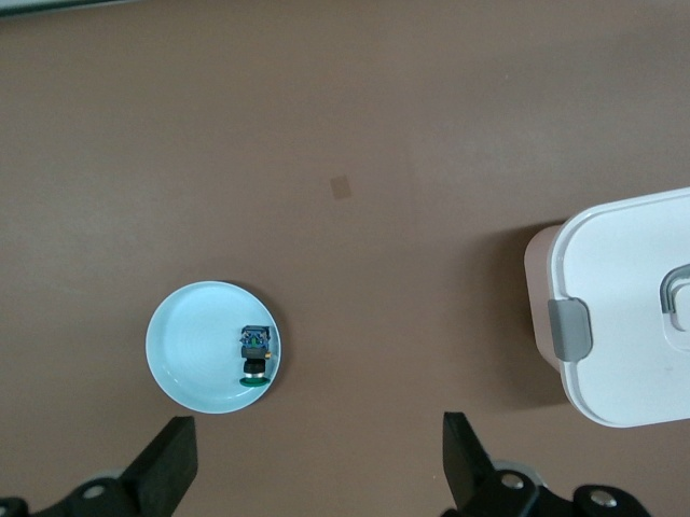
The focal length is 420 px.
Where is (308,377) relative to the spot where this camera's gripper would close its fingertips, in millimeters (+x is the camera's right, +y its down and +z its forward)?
(-45, 99, 424)

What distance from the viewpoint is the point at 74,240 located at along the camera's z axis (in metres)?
0.575

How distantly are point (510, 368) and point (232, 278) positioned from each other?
409 millimetres

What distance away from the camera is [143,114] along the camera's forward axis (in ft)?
1.838

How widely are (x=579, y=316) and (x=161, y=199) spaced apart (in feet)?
1.747

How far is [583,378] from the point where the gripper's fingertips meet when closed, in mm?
374

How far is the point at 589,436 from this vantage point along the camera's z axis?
1.941 ft

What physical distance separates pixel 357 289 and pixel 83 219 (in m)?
0.391

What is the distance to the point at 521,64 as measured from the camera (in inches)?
21.70

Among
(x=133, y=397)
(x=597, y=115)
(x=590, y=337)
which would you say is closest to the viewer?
(x=590, y=337)

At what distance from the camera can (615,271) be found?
422 millimetres

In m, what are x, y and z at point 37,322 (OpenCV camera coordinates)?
(-0.440, 0.084, 0.585)

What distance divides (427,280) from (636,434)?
375 mm

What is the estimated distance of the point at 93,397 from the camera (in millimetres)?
593

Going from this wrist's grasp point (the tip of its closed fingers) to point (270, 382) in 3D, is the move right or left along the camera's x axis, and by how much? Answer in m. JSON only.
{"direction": "left", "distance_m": 0.096}

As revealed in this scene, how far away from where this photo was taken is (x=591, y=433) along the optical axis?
0.591 metres

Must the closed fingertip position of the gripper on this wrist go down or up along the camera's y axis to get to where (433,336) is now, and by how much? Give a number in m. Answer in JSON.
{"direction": "down", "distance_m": 0.040}

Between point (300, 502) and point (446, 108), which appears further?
point (300, 502)

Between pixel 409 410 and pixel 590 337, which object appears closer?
pixel 590 337

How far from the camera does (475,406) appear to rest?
590 millimetres

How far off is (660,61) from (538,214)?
25.4 cm

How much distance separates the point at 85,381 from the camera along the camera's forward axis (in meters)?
0.591

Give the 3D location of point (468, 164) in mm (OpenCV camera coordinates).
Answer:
(162, -134, 563)

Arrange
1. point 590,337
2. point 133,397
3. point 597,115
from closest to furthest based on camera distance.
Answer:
1. point 590,337
2. point 597,115
3. point 133,397

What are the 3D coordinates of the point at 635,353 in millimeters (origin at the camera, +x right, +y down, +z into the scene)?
(298, 94, 429)

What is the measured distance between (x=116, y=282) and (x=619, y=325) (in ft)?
2.041

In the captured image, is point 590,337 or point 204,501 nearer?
point 590,337
